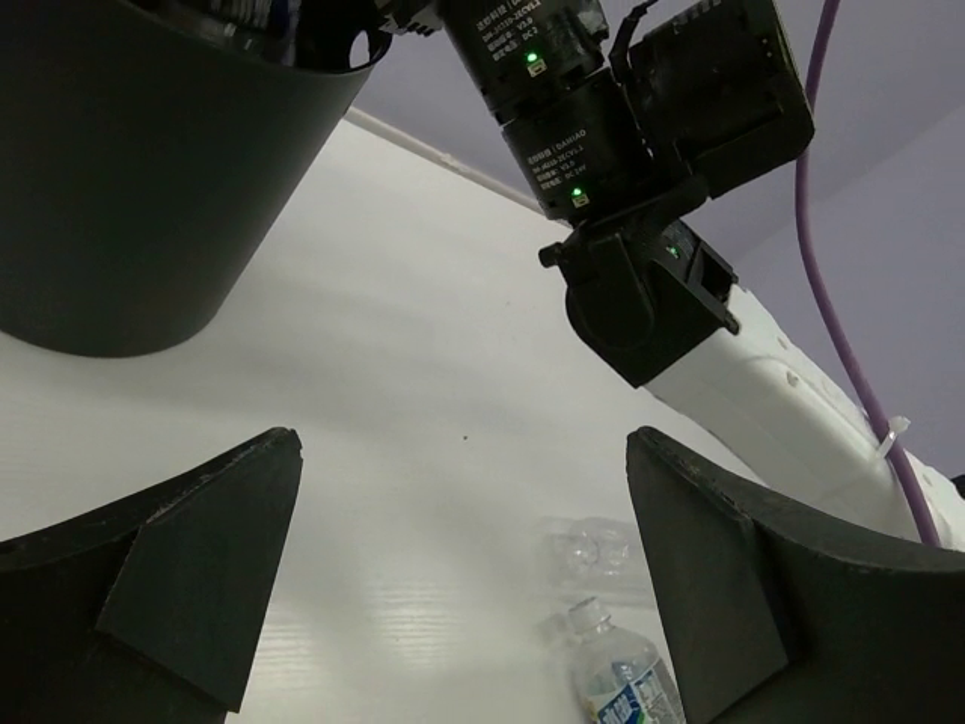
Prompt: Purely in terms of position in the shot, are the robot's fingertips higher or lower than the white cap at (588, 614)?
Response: In the shot, the robot's fingertips appear higher than the white cap at (588, 614).

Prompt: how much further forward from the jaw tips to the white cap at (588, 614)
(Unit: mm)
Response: It's 60 mm.

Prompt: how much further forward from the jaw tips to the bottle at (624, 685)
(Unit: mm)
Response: It's 9 mm.

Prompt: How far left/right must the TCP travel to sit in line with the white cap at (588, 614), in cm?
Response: Estimate: 8.6 cm to the right.

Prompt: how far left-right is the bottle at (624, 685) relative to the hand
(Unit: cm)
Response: Around 10.7 cm to the right.

